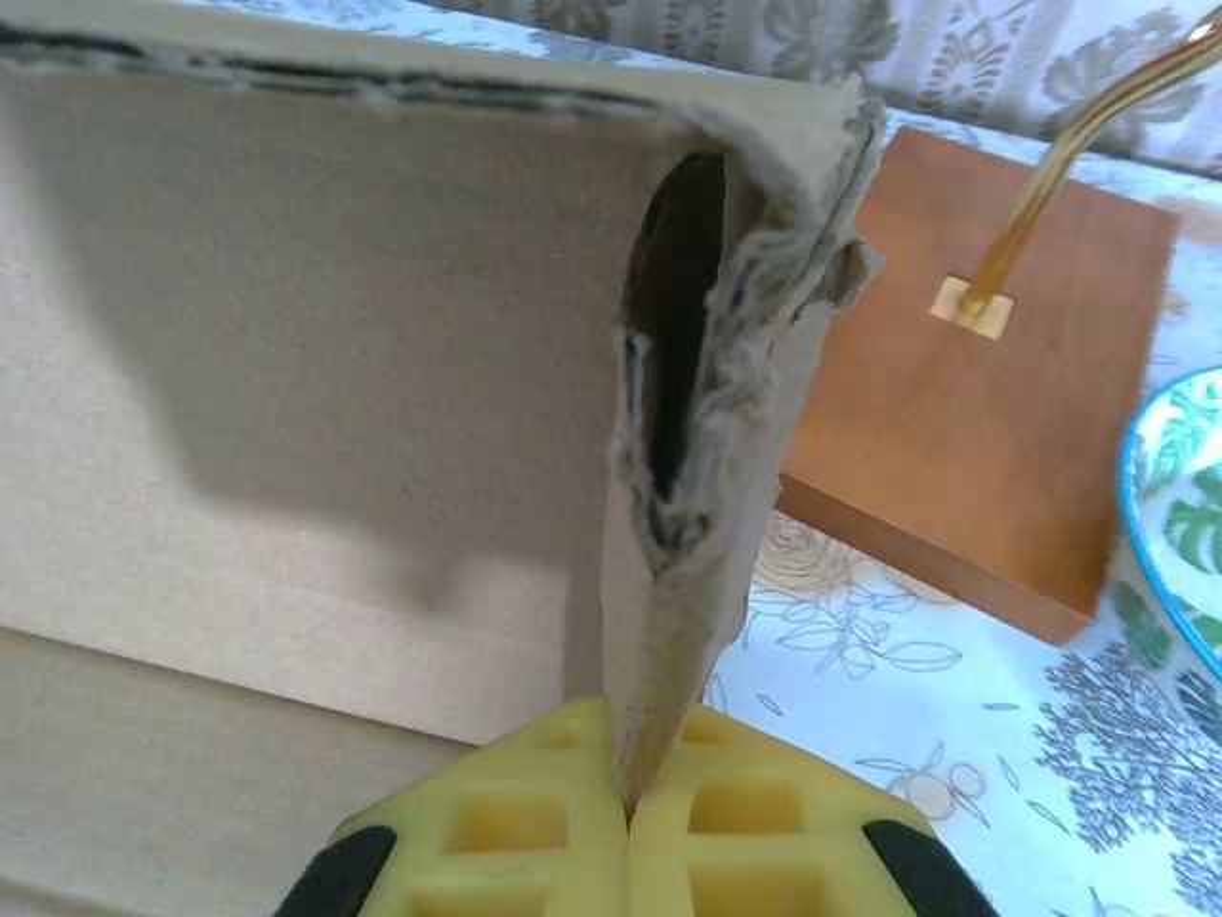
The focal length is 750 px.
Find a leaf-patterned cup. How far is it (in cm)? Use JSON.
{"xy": [1159, 587], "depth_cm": 15.6}
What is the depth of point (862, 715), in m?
0.19
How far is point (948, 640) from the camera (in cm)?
20.5
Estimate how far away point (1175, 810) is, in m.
0.18
